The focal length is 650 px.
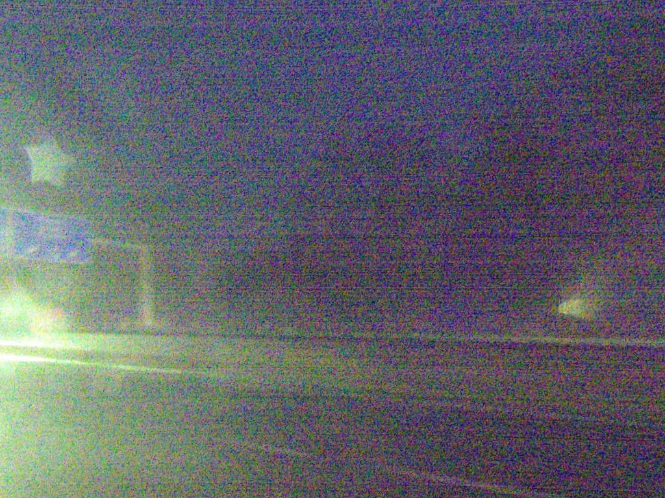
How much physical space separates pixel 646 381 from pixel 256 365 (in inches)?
267

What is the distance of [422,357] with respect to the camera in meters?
11.0

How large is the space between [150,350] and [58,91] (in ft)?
46.6

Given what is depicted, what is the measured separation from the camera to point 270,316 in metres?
56.2

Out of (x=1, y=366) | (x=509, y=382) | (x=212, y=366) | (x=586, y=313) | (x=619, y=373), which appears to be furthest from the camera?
(x=586, y=313)

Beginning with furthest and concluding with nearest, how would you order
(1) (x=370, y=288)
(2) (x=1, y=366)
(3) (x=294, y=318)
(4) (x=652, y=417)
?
(3) (x=294, y=318) > (1) (x=370, y=288) > (2) (x=1, y=366) > (4) (x=652, y=417)

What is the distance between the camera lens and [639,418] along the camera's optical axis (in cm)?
858

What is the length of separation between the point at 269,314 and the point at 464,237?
17999 millimetres

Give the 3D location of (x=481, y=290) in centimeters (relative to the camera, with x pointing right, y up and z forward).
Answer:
(1233, -348, 5702)

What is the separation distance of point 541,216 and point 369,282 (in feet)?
66.2

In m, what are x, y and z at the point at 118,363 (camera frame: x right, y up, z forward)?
(-5.19, -2.69, 15.02)

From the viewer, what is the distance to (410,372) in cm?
1110

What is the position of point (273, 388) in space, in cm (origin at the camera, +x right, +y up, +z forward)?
(-107, -245, 1152)

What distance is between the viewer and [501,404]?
984cm

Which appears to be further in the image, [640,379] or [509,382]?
[509,382]

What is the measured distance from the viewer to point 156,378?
13123mm

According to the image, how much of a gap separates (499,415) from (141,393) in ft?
18.5

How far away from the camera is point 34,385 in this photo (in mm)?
11679

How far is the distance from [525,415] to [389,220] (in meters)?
40.1

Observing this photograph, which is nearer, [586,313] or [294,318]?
[586,313]

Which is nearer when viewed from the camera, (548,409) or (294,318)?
(548,409)

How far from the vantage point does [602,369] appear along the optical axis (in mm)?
9602

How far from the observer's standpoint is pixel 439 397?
1045 cm
